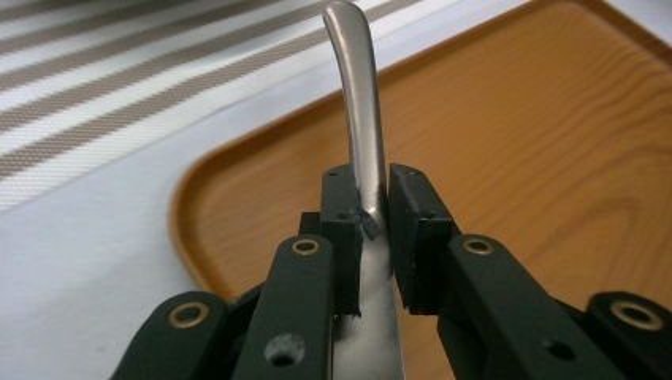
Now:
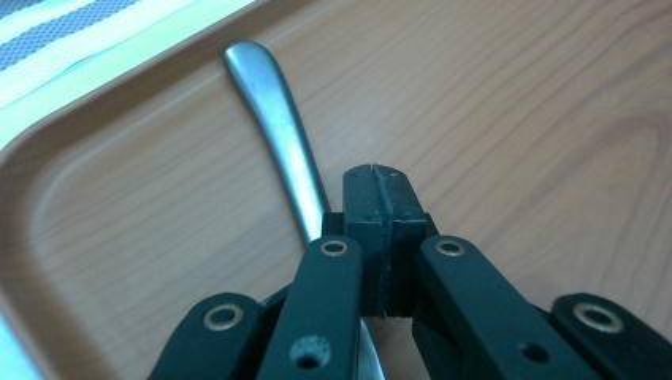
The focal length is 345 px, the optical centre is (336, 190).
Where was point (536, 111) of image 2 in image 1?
[545, 186]
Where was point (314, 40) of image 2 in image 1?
[389, 114]
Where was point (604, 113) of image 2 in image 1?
[593, 193]
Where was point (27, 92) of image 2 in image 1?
[186, 126]
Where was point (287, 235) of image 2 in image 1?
hidden
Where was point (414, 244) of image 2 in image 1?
on the gripper
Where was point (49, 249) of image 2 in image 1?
[209, 241]
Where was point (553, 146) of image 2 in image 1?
[556, 212]
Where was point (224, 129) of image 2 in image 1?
hidden
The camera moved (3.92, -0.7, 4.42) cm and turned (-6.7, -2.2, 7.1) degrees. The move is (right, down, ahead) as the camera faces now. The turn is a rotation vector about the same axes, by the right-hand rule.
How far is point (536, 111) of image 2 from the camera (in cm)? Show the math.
Same point in image 1: (545, 186)
Lens distortion: small
Without the rotation = (545, 186) rotated by (6.7, 2.2, -7.1) degrees = (562, 117)
Parallax in x = 562 - 536 = 26 px
Pixels from centre = 562 - 336 = 226 px
Depth = (focal length * move right - pixels from centre * move ahead) / parallax = (345 * 3.92 - 226 * 4.42) / 26 = (1352.4 - 998.92) / 26 = 353.48 / 26 = 13.6 cm
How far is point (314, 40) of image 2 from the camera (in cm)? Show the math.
Same point in image 1: (389, 114)
Lens distortion: small
Without the rotation = (389, 114) rotated by (6.7, 2.2, -7.1) degrees = (392, 63)
Parallax in x = 392 - 314 = 78 px
Pixels from centre = 392 - 336 = 56 px
Depth = (focal length * move right - pixels from centre * move ahead) / parallax = (345 * 3.92 - 56 * 4.42) / 78 = (1352.4 - 247.52) / 78 = 1104.88 / 78 = 14.2 cm
